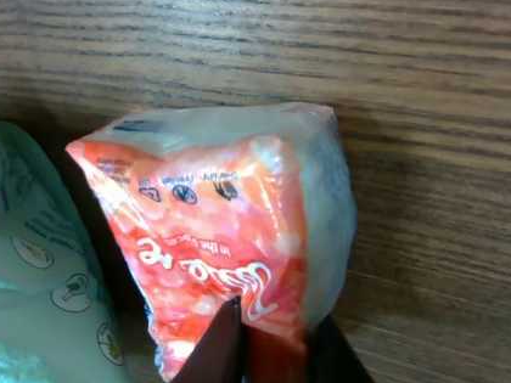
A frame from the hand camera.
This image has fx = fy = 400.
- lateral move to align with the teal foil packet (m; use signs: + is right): -0.062
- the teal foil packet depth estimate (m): 0.088
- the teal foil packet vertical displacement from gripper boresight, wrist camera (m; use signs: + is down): -0.009
